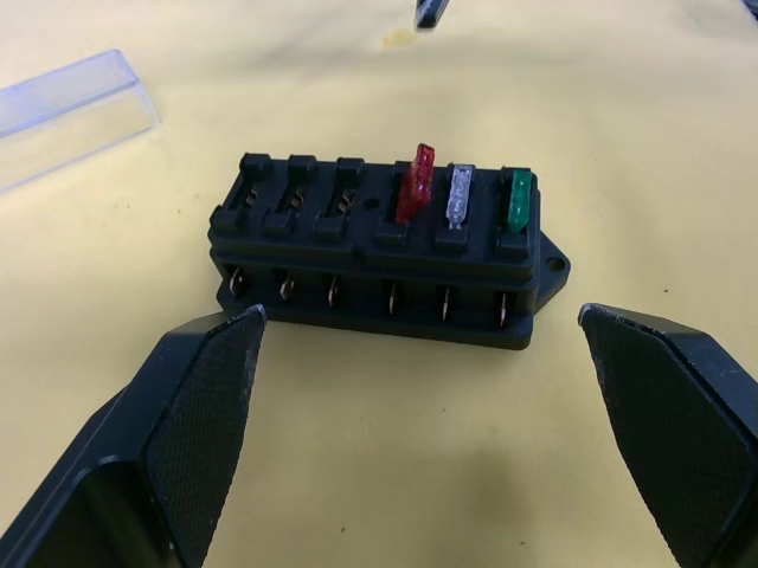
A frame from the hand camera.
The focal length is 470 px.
### What's the fuse box near (x=316, y=241)'s width? In metres, please.
0.050

### how long is the thing, the fuse box near (x=316, y=241)
In metres, please.
0.106

### Depth reading at the red fuse near (x=415, y=198)? In metres, please.
0.125

